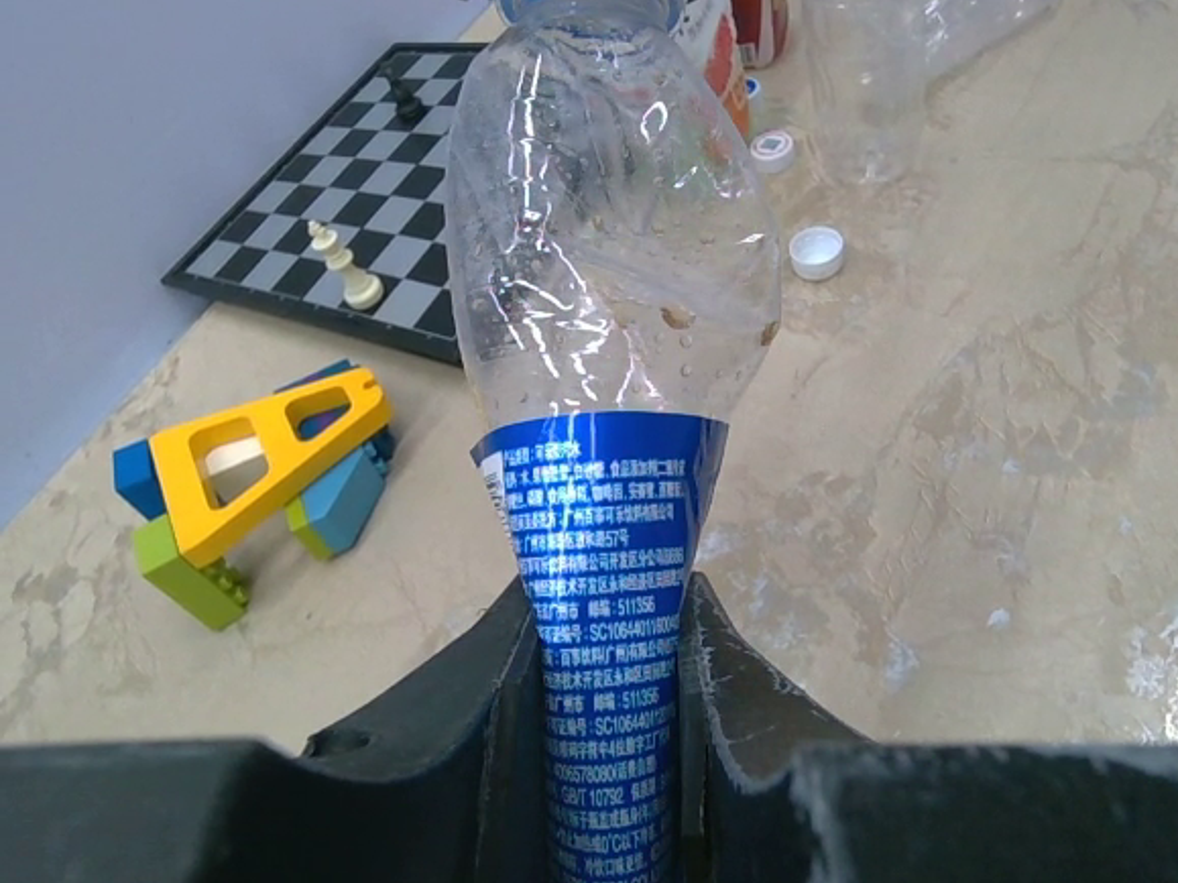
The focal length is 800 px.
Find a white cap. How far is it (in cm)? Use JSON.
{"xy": [816, 247], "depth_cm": 46.1}
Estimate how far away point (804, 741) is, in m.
0.073
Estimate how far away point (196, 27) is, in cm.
59.0
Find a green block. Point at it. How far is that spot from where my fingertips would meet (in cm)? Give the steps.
Where the fingertips would meet: pixel (620, 587), depth ≈ 14.8 cm
Green block: pixel (210, 593), depth ≈ 41.2 cm
Forward = object depth − fingertip depth = 41.2 − 14.8 = 26.4 cm
Right of the fingertips ≈ -22.9 cm
Down from the fingertips ≈ 4.7 cm
Straight-line distance = √(forward² + right² + down²) = √(26.4² + (-22.9)² + 4.7²) = 35.3 cm
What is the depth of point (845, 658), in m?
0.341
